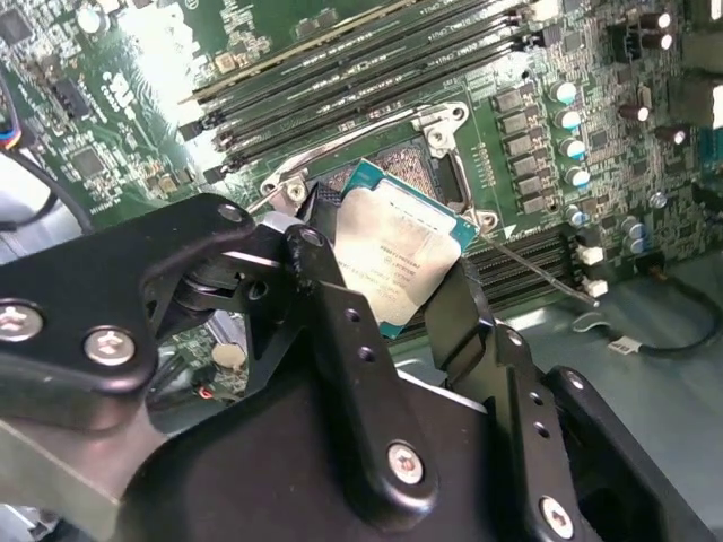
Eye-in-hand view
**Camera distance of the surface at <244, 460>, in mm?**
61 millimeters.

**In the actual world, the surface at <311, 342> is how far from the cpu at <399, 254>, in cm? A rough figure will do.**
7 centimeters.

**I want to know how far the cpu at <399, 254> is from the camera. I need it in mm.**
146 millimeters.

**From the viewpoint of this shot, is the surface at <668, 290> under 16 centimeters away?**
No.

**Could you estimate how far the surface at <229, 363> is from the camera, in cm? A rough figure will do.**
26 centimeters.

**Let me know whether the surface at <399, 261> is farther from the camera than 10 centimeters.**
Yes.

